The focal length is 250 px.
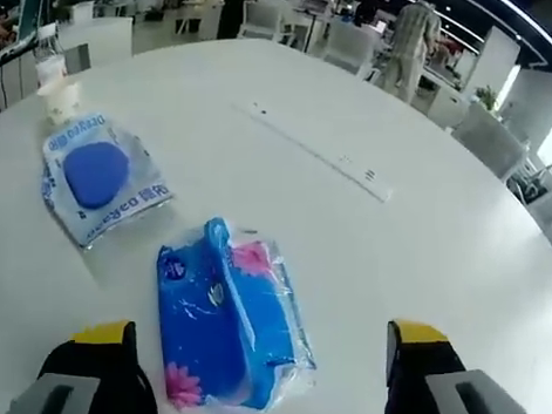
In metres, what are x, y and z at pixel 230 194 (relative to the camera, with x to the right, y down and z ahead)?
(-0.048, -0.014, 0.257)

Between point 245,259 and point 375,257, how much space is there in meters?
0.146

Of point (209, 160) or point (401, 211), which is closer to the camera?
point (209, 160)

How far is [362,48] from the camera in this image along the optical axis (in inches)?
72.47

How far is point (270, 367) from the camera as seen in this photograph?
4.92 inches

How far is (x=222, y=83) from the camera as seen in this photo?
453mm

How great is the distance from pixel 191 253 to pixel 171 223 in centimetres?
5.1

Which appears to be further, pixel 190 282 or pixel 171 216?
pixel 171 216

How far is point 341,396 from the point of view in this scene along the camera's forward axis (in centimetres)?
14.4

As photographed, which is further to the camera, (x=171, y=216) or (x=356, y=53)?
(x=356, y=53)

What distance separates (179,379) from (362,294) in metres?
0.171

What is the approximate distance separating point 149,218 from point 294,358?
0.175 metres

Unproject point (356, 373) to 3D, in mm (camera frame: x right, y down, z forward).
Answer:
(68, 133, 160)

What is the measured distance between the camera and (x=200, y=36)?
3.567m

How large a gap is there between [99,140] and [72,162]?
0.160 ft

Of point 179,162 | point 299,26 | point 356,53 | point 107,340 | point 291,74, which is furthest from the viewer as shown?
point 299,26

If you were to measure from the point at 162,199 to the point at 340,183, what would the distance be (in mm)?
215

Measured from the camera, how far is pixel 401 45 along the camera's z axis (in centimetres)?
174.5

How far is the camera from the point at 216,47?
671 millimetres

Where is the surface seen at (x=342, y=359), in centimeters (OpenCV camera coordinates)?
(5.6, 12.1, 16.7)

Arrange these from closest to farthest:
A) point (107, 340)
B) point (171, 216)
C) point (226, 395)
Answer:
1. point (107, 340)
2. point (226, 395)
3. point (171, 216)

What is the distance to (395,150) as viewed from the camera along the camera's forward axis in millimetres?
432

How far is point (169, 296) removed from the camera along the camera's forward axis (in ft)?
0.522
